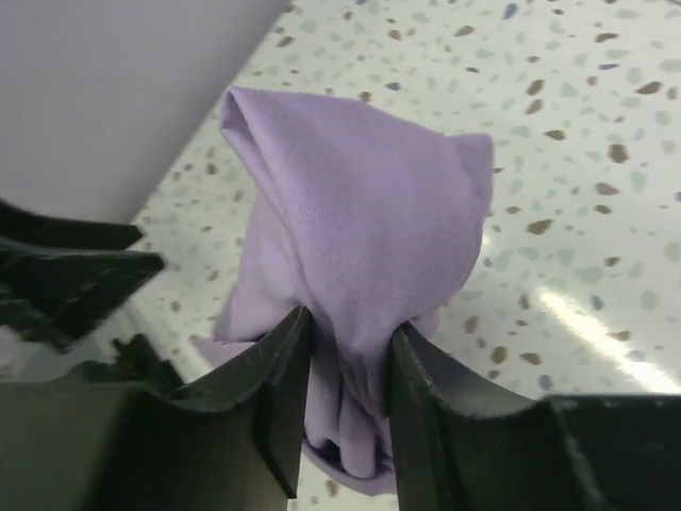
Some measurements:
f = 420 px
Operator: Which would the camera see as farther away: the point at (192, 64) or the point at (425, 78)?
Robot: The point at (192, 64).
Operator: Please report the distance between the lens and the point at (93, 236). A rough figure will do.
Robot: 14 inches.
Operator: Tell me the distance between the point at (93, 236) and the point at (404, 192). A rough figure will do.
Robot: 13 inches.
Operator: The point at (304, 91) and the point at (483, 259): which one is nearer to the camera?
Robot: The point at (483, 259).
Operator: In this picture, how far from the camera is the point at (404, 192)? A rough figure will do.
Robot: 5 inches.
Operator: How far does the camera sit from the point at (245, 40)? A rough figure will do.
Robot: 25 inches.
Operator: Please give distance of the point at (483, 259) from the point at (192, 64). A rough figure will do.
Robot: 20 inches.
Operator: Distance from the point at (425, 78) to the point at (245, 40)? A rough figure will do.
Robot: 12 inches.
